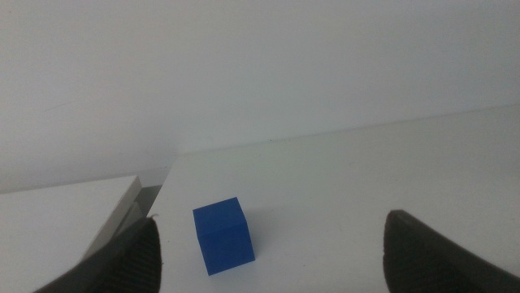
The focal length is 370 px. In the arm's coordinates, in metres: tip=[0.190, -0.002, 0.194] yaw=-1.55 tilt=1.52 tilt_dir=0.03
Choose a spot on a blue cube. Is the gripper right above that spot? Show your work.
Blue cube: at (223, 235)
Where the gripper would land: below the picture
Error right in the picture: about -0.063 m
Error up in the picture: about 0.193 m
Picture right, in the arm's axes = (cos(yaw), sin(yaw)) = (cos(-1.55), sin(-1.55)) = (0.021, -1.000)
Picture up, in the arm's axes = (-sin(yaw), cos(yaw)) = (1.000, 0.021)
Move = error right * picture right + error up * picture up = -0.063 * (0.021, -1.000) + 0.193 * (1.000, 0.021) = (0.192, 0.067) m
Target = tip + move = (0.190, -0.002) + (0.192, 0.067) = (0.382, 0.065) m
Distance to move = sqrt(0.192^2 + 0.067^2) = 0.203 m
Lined up (within 0.02 m)? 0.203 >= 0.02, so no
